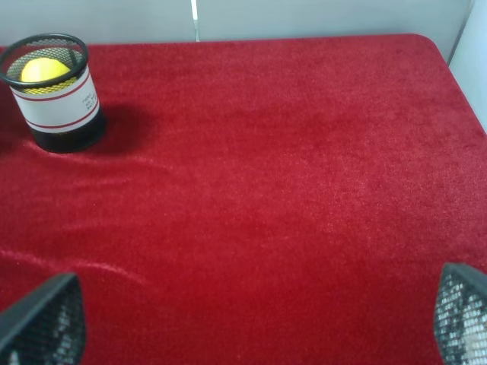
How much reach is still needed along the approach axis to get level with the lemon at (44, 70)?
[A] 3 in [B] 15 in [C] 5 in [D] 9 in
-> B
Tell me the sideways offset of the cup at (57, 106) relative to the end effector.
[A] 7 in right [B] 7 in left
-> B
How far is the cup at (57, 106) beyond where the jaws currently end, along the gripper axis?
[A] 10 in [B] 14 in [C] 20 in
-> B
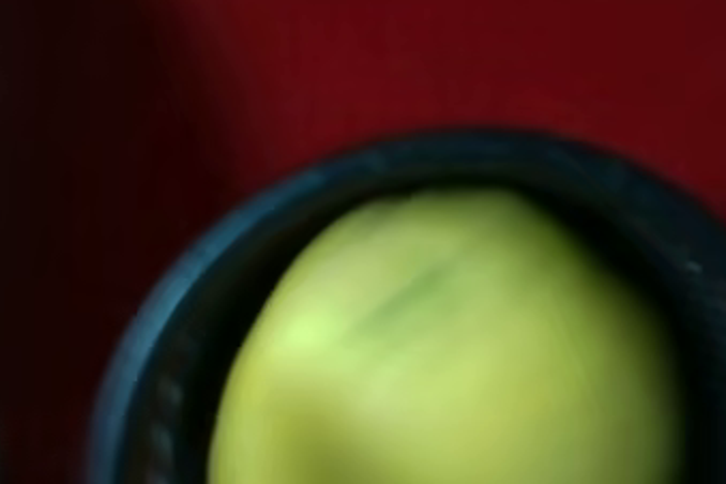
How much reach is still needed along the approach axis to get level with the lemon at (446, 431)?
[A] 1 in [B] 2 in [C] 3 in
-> A
